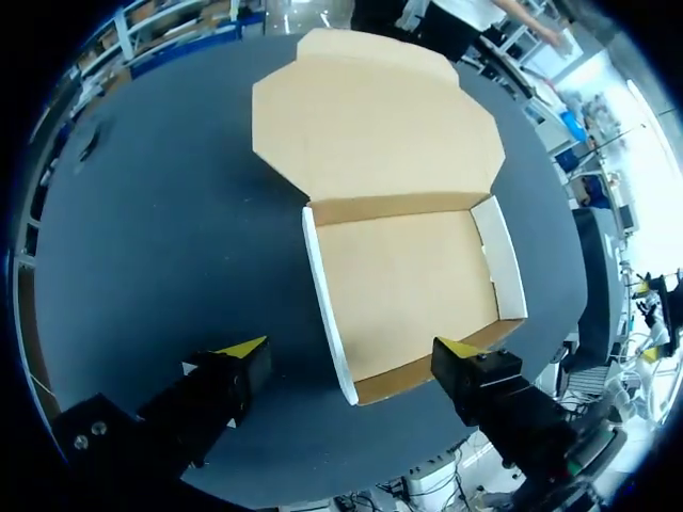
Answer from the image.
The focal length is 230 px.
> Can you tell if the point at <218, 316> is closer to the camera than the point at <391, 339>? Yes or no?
yes
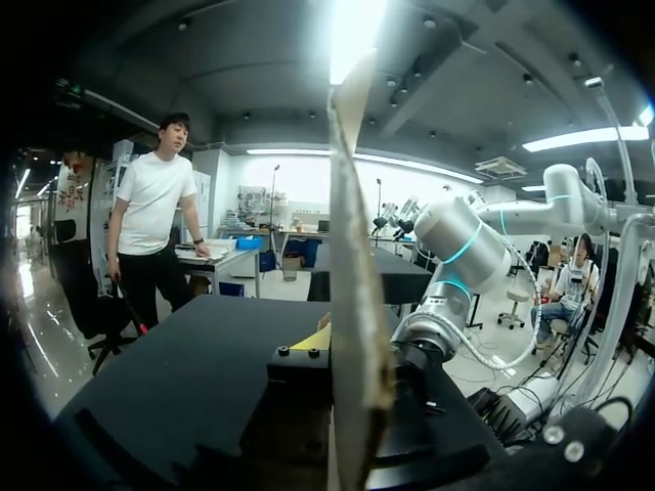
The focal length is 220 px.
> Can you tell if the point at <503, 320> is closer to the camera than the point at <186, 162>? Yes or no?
no
